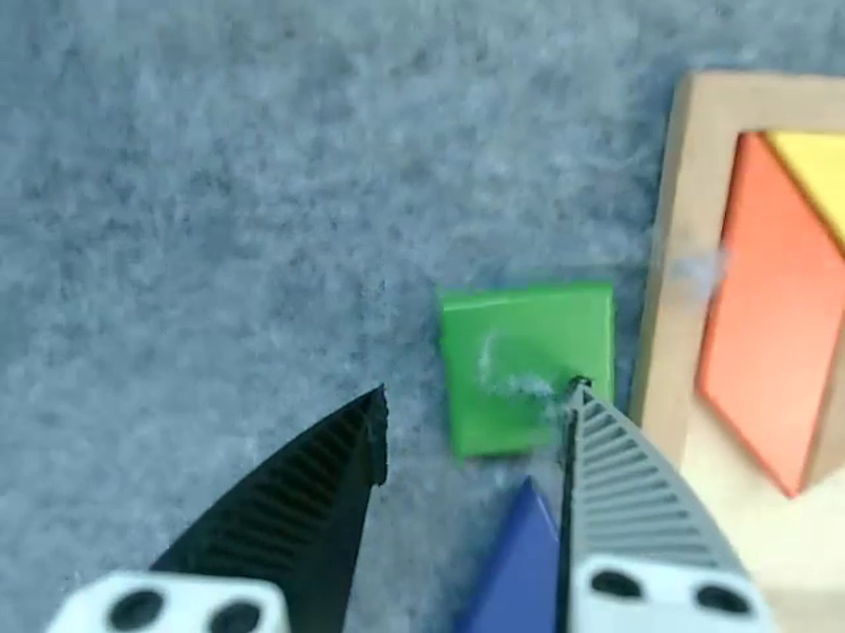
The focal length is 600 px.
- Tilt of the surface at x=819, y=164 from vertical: 86°
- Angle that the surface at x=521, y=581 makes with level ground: 2°
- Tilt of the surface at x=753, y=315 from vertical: 87°
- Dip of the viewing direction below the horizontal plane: 77°
